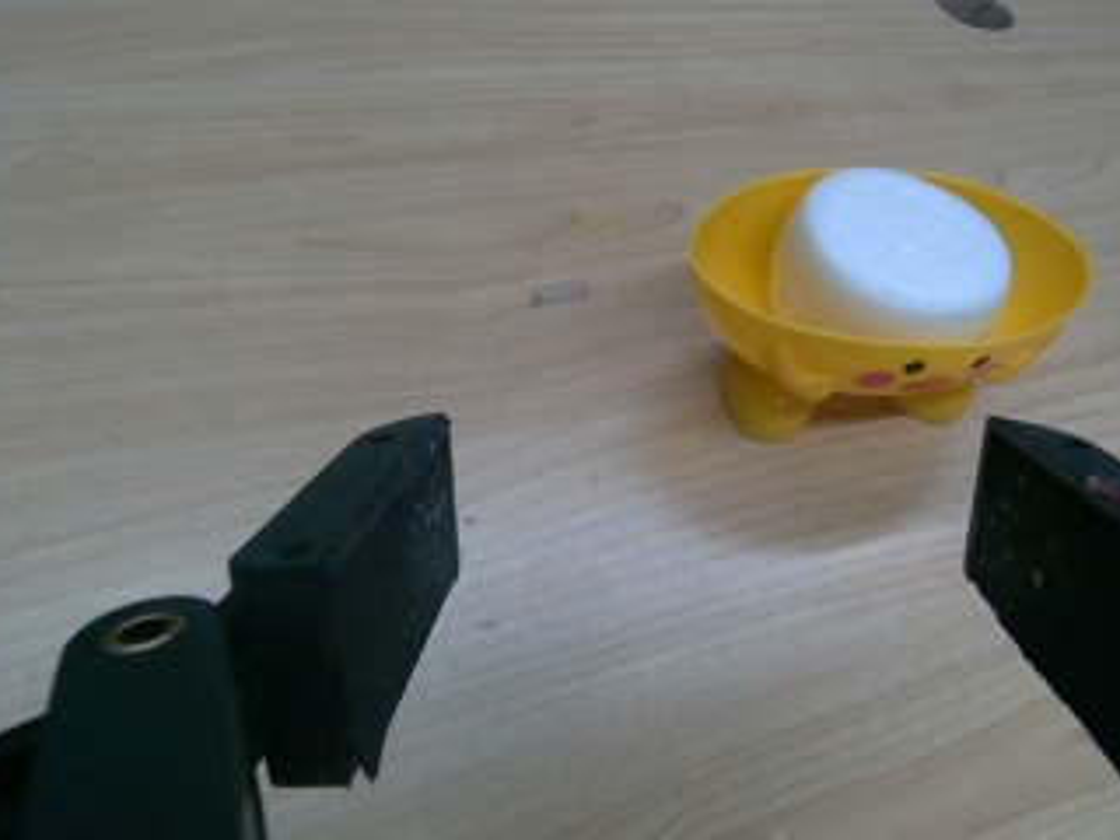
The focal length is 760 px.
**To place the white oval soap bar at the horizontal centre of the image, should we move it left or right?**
left

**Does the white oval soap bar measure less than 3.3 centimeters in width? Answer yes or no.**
no

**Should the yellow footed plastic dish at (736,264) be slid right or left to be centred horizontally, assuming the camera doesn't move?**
left

